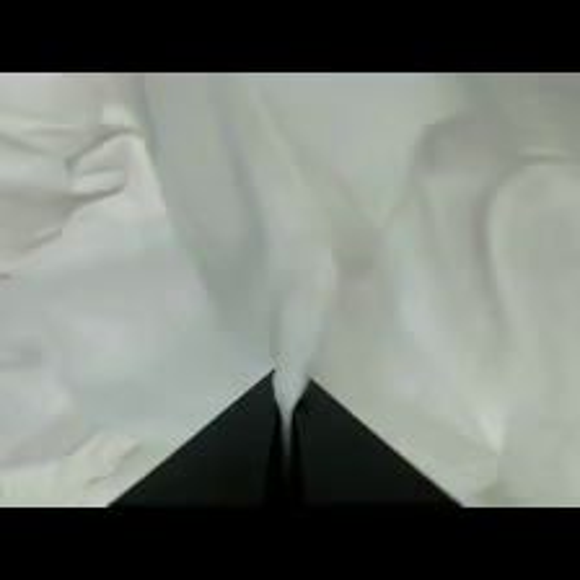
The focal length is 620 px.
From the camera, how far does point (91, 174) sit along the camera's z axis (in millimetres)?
313

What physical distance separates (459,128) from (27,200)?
215mm

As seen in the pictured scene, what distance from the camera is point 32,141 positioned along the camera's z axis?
31.0 cm

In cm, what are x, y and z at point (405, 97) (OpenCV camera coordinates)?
(6.4, -9.7, 29.6)

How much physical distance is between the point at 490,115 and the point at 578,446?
6.56 inches

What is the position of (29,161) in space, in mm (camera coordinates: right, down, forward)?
(-120, -69, 310)

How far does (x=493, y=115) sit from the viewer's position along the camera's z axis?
294mm

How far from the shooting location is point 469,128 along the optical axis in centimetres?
29.7

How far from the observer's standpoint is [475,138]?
297 mm

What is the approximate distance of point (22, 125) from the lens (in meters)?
0.308

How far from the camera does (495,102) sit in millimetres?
292

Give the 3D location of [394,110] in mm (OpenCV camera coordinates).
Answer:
(59, -91, 298)

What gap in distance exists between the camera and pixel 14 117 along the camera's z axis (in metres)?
0.307

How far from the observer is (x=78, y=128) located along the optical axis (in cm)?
31.0

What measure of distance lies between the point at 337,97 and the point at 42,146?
14.8 centimetres
